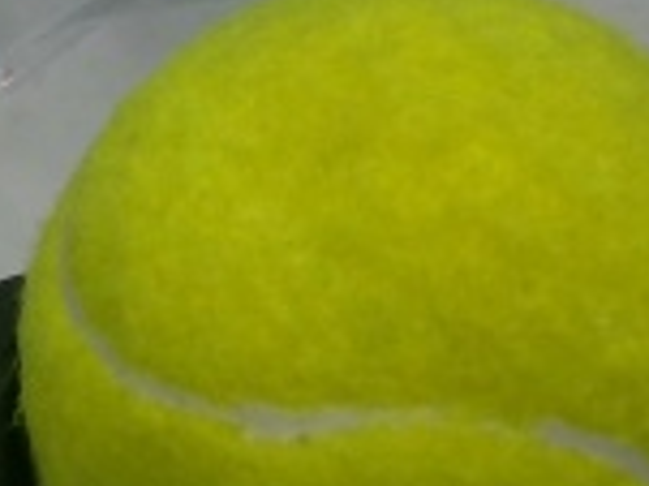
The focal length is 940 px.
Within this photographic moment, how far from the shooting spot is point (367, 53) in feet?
0.21

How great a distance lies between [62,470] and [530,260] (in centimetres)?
3.6

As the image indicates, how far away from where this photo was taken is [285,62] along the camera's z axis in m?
0.07

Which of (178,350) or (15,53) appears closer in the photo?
(178,350)

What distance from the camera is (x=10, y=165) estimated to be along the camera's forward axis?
0.28m

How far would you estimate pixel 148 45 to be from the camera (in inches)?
11.81

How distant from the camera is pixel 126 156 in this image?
65 millimetres

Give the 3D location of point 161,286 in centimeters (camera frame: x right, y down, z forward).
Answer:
(-1.0, 0.3, 6.0)

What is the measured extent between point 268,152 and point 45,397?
0.02 metres

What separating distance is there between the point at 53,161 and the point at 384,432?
0.24 m

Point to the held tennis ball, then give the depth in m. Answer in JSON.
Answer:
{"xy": [406, 359], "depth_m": 0.056}

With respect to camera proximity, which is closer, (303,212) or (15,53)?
(303,212)

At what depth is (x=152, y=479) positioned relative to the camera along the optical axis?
0.195ft

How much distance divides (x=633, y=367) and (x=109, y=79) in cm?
25.8

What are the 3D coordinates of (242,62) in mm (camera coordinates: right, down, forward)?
(-6, -13, 66)

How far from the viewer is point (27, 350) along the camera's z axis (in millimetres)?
69

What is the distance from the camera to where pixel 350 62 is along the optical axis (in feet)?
0.21

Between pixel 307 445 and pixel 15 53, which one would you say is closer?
pixel 307 445
